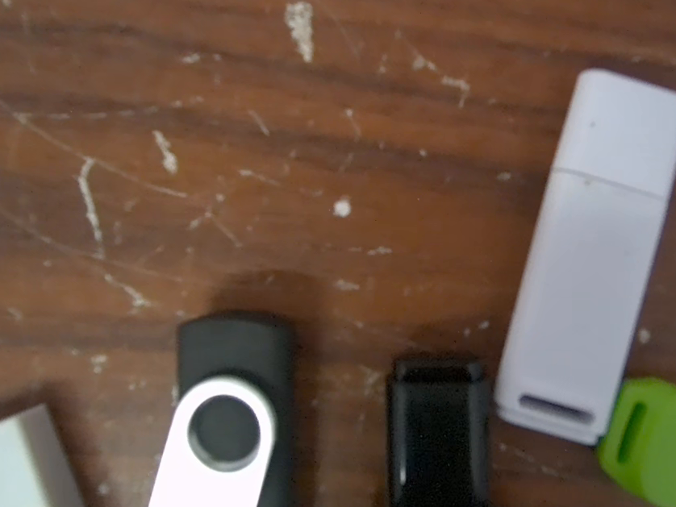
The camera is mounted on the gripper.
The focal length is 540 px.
width (the usb flash drive at (625, 127)) - 2.0 cm
